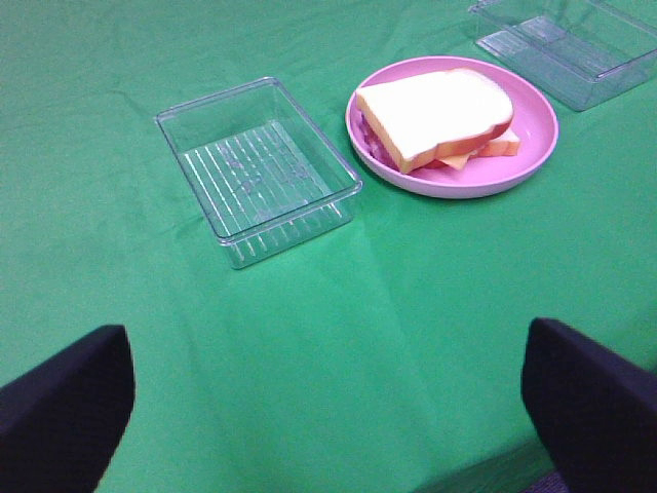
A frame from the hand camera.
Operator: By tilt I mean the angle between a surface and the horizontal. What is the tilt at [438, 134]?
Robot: 9 degrees.
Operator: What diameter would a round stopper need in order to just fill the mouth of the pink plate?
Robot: 19.4 cm.
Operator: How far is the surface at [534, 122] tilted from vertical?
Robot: 47 degrees.
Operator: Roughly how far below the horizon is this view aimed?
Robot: 52 degrees.
